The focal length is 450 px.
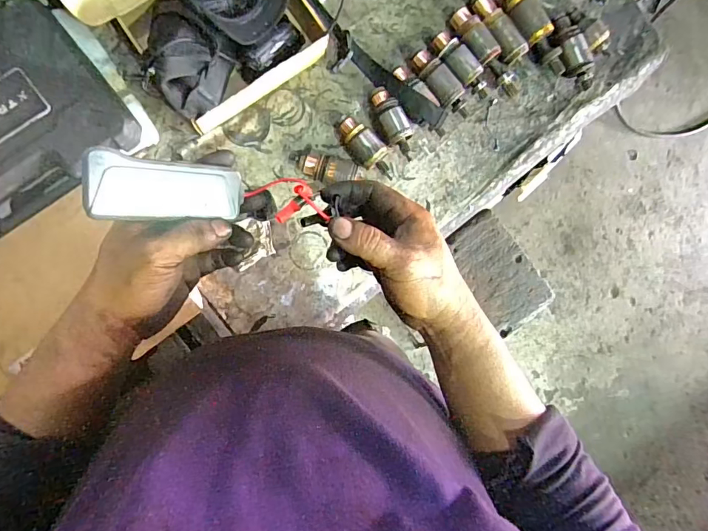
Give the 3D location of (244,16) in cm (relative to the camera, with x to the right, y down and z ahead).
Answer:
(-17.6, -39.9, 72.0)

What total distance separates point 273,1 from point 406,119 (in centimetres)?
28.8

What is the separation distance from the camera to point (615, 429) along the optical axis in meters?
1.468

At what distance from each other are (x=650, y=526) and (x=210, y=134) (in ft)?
5.877

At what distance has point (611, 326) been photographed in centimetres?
147.1

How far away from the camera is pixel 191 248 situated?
0.328 meters

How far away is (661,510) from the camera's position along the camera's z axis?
4.770 feet

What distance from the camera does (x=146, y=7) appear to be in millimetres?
710

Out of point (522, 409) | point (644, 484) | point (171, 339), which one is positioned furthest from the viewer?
point (644, 484)

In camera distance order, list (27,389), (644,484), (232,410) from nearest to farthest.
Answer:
(232,410) < (27,389) < (644,484)

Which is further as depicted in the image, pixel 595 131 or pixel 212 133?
pixel 595 131

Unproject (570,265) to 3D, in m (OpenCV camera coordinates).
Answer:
(0.702, -0.001, 1.453)

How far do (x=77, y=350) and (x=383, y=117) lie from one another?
2.057ft

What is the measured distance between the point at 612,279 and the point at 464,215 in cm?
90.1

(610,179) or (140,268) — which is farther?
(610,179)

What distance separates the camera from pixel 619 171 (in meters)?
1.515

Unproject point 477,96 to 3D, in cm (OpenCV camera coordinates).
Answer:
(23.2, -31.8, 84.4)

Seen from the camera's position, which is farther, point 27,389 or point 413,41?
point 413,41

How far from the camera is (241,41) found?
715mm

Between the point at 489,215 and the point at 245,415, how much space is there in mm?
762

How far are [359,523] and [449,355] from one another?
6.52 inches

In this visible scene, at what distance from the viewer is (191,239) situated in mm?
327

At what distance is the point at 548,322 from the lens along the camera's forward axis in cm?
143.9
